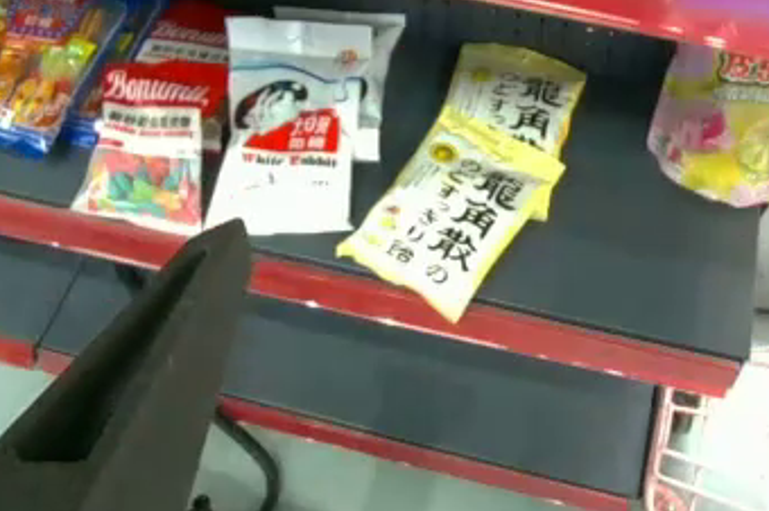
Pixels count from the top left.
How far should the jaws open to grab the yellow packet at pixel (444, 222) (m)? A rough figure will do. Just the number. 0.12
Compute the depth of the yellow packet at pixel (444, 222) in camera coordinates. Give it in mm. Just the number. 678
